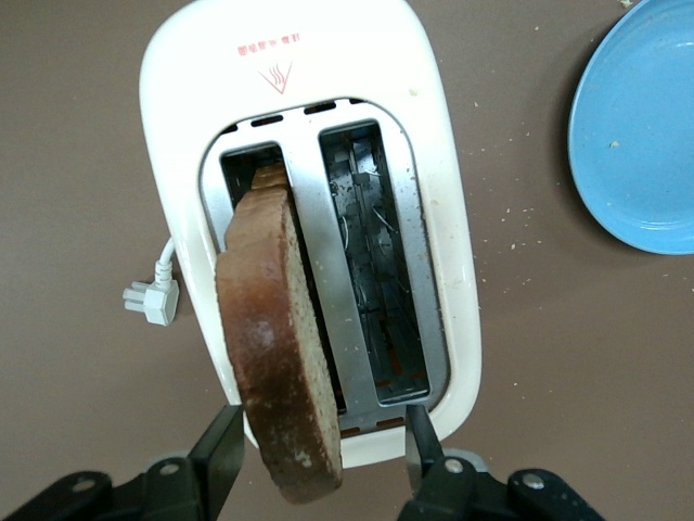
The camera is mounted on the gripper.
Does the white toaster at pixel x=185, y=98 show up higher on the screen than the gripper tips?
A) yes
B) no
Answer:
A
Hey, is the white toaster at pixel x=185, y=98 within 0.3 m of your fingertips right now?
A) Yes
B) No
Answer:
A
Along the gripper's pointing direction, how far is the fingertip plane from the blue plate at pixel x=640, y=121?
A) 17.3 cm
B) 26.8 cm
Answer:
A
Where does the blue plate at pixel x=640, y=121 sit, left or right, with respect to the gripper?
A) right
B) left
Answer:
A
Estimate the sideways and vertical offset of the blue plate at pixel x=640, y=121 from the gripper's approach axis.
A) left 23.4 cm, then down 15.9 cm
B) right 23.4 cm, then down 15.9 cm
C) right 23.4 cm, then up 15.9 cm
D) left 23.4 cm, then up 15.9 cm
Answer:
C
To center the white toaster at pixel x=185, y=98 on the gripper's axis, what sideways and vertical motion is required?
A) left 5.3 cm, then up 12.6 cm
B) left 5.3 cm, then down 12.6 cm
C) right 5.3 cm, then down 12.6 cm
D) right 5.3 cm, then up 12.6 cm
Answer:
A
